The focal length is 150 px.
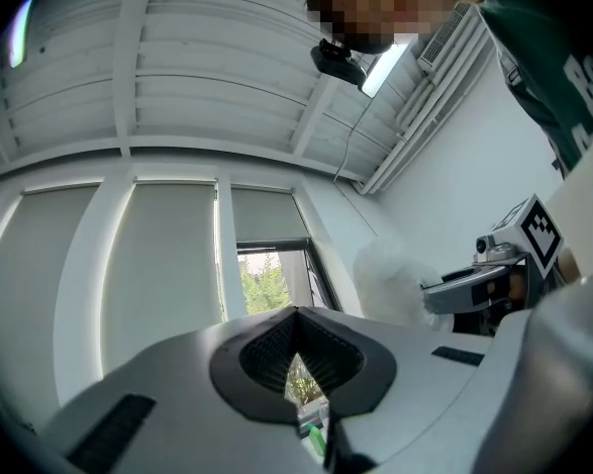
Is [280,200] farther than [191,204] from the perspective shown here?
Yes

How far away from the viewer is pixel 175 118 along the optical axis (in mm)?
919

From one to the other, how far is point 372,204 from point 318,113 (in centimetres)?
145.1

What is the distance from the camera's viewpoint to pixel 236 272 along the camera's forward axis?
2.501 feet

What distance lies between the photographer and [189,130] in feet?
3.417

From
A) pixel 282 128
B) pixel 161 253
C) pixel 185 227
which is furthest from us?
pixel 282 128

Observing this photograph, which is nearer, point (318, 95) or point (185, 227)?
point (185, 227)

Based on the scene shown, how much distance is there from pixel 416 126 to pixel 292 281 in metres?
2.353

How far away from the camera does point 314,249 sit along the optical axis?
1400 millimetres

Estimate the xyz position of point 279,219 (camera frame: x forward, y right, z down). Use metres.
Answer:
(1.412, -0.160, -0.161)

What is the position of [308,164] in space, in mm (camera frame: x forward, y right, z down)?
(1609, 138, -817)

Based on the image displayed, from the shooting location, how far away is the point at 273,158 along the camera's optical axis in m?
1.423

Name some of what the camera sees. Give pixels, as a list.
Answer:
- duster [385,278]

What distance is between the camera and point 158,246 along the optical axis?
2.616 ft

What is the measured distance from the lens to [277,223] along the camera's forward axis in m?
1.375

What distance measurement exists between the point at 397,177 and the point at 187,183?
272.0cm

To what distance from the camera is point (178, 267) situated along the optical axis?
793mm

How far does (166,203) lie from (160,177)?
1.029 feet
